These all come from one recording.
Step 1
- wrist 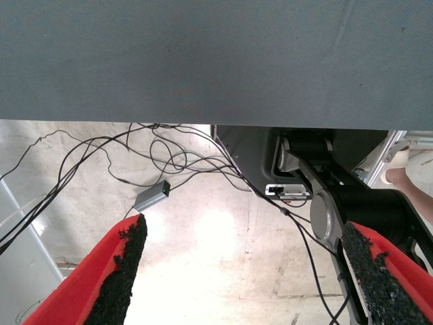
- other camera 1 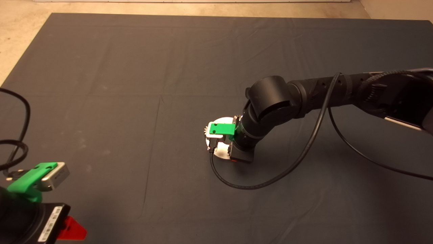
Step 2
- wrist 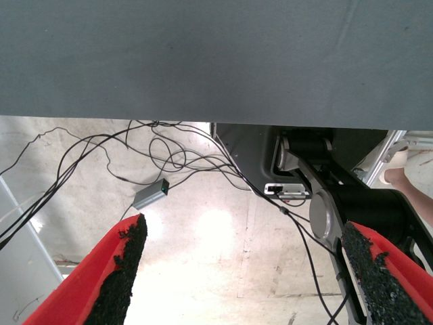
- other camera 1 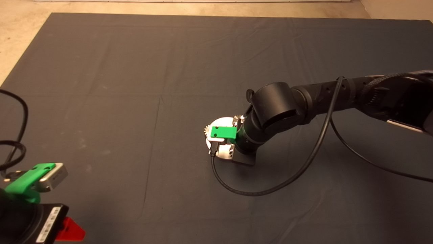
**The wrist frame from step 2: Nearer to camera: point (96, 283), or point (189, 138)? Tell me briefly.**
Point (96, 283).

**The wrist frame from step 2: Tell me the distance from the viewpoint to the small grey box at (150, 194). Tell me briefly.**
1392 millimeters, roughly.

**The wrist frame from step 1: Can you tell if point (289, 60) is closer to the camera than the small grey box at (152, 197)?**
Yep

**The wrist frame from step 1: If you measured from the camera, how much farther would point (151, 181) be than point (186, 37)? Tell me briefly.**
Depth difference is 1258 millimeters.

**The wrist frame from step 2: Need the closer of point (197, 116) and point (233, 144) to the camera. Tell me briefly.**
Pretty sure it's point (197, 116).

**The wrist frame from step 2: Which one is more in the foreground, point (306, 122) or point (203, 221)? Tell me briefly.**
Point (306, 122), I think.

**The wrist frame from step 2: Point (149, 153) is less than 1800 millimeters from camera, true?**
Yep

